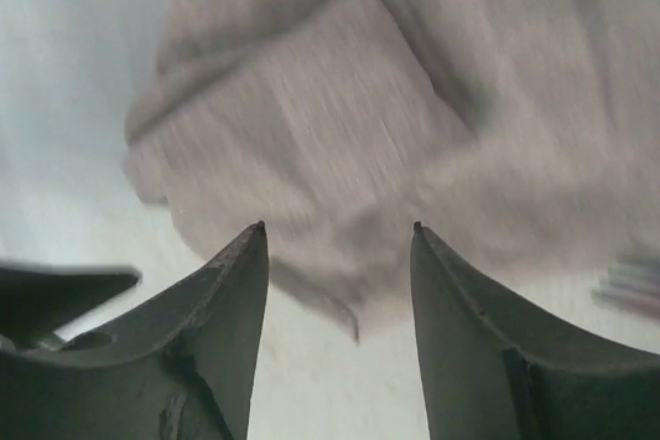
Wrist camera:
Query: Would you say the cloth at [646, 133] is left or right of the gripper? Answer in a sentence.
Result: To bring the tool in line with the cloth at [646, 133], nudge it right.
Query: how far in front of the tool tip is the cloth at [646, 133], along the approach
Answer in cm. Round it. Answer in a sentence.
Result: Along the gripper's pointing direction, the cloth at [646, 133] lies ahead of the fingertips by 5 centimetres.
